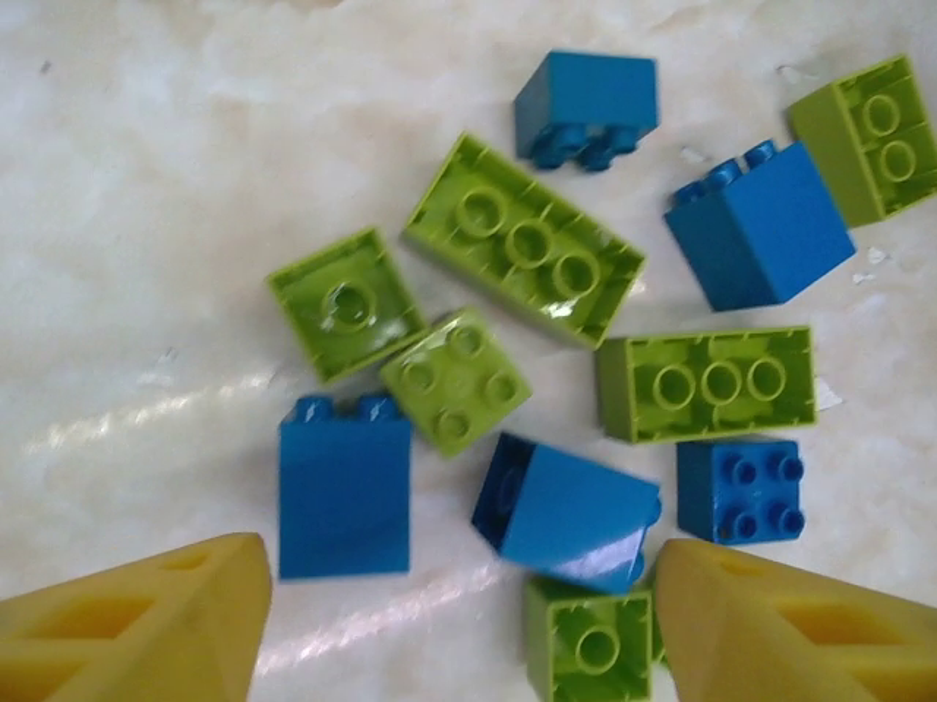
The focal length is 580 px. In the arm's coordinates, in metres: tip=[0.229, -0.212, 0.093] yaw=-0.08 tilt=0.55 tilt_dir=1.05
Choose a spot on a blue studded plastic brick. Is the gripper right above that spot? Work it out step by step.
Blue studded plastic brick: pixel (759, 233)
Spot straight below the gripper: (412, 502)
Gap right in the image ≈ 0.099 m
Gap up in the image ≈ 0.073 m
Image right, in the arm's axes = (cos(yaw), sin(yaw)) = (cos(-0.08), sin(-0.08)) = (0.997, -0.080)
Image up, in the arm's axes = (-sin(yaw), cos(yaw)) = (0.080, 0.997)
Move = gap right × image right + gap up × image up = 0.099 × (0.997, -0.080) + 0.073 × (0.080, 0.997) = (0.105, 0.065) m
Goal = tip + move = (0.229, -0.212) + (0.105, 0.065) = (0.334, -0.147) m
Length of the move = √(0.105² + 0.065²) = 0.123 m
Lined up (within 0.02 m)? 0.123 ≥ 0.02, so no
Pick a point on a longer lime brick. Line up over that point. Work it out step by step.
Longer lime brick: pixel (486, 220)
Spot straight below the gripper: (412, 502)
Gap right in the image ≈ 0.023 m
Gap up in the image ≈ 0.075 m
Image right, in the arm's axes = (cos(yaw), sin(yaw)) = (cos(-0.08), sin(-0.08)) = (0.997, -0.080)
Image up, in the arm's axes = (-sin(yaw), cos(yaw)) = (0.080, 0.997)
Move = gap right × image right + gap up × image up = 0.023 × (0.997, -0.080) + 0.075 × (0.080, 0.997) = (0.029, 0.073) m
Goal = tip + move = (0.229, -0.212) + (0.029, 0.073) = (0.258, -0.139) m
Length of the move = √(0.029² + 0.073²) = 0.079 m
Already lined up (within 0.02 m)? 0.079 ≥ 0.02, so no
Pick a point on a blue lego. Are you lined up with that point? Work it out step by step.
Blue lego: pixel (587, 106)
Spot straight below the gripper: (412, 502)
Gap right in the image ≈ 0.046 m
Gap up in the image ≈ 0.104 m
Image right, in the arm's axes = (cos(yaw), sin(yaw)) = (cos(-0.08), sin(-0.08)) = (0.997, -0.080)
Image up, in the arm's axes = (-sin(yaw), cos(yaw)) = (0.080, 0.997)
Move = gap right × image right + gap up × image up = 0.046 × (0.997, -0.080) + 0.104 × (0.080, 0.997) = (0.054, 0.100) m
Goal = tip + move = (0.229, -0.212) + (0.054, 0.100) = (0.283, -0.112) m
Length of the move = √(0.054² + 0.100²) = 0.114 m
Lined up (within 0.02 m)? 0.114 ≥ 0.02, so no
